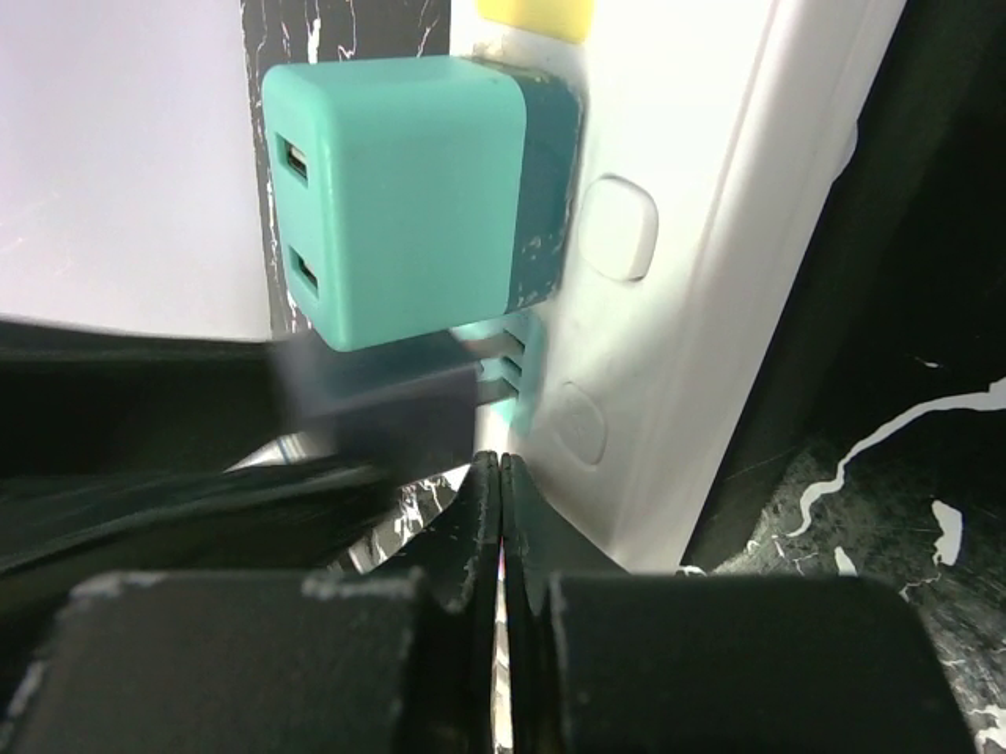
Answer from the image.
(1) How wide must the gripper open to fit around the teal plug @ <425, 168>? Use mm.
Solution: It measures about 47 mm.
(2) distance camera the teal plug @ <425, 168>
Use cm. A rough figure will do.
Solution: About 9 cm from the camera.
